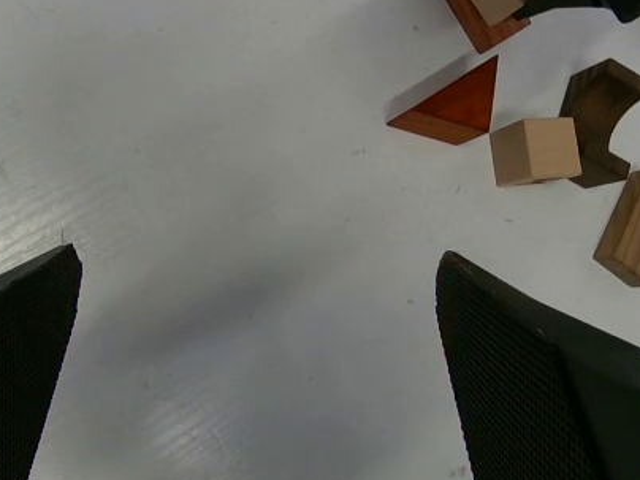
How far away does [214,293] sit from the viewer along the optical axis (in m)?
0.276

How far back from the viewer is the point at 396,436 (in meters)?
0.301

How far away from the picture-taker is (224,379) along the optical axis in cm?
27.5

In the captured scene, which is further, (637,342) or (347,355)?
(637,342)

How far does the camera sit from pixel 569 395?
85 mm

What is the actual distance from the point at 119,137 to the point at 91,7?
0.202 feet

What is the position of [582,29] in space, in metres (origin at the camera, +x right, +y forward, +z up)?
(0.152, 0.360, 0.123)

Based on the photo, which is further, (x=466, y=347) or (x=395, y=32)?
(x=395, y=32)

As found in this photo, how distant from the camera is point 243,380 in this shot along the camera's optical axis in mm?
278

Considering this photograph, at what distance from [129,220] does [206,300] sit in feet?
0.160

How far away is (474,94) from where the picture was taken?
297mm

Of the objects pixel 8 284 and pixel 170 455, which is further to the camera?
pixel 170 455

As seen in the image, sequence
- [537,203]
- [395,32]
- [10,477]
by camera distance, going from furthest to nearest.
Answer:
[537,203], [395,32], [10,477]

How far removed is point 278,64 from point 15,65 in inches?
4.70

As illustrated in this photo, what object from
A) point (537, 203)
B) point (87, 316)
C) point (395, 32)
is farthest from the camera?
point (537, 203)

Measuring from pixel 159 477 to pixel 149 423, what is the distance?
2.2 cm

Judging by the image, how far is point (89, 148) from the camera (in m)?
0.263

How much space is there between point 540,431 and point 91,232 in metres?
0.214

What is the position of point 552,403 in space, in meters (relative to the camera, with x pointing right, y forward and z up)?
(0.032, 0.089, -0.022)

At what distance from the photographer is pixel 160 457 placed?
0.264 metres

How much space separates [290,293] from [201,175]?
6.8 centimetres

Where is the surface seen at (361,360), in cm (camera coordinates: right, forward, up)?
(1.9, 29.8, -5.6)

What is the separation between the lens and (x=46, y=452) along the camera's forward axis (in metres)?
0.249
